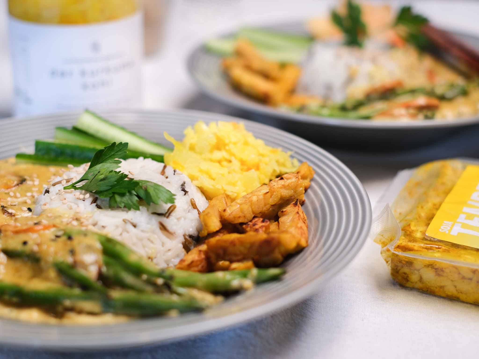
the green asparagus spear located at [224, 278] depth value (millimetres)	415
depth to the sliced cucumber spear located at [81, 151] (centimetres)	55.3
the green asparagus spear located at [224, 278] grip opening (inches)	0.4
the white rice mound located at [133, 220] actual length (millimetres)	97
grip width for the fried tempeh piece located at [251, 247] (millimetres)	18
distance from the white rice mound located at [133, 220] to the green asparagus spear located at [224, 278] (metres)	0.076
